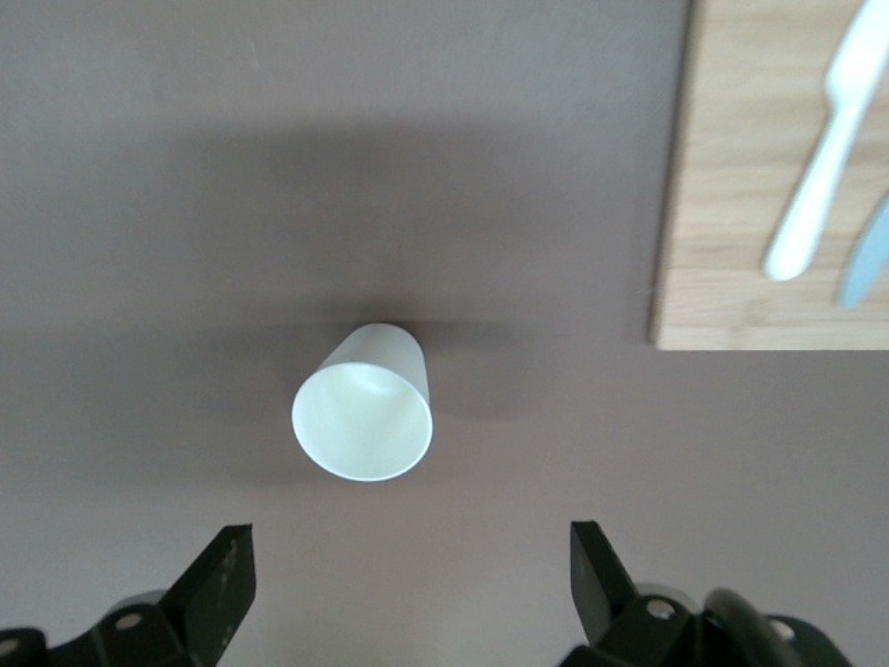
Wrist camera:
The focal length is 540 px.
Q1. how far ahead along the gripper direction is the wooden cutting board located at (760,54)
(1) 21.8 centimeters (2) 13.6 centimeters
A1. (2)

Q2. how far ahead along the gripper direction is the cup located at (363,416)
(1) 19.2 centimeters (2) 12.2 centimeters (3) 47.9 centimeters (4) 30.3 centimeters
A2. (1)

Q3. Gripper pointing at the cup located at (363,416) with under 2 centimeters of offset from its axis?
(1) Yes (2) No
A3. (2)

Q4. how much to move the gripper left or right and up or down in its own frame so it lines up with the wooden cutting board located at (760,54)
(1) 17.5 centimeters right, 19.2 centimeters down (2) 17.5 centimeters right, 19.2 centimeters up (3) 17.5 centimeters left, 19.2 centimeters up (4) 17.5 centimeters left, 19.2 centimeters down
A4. (2)

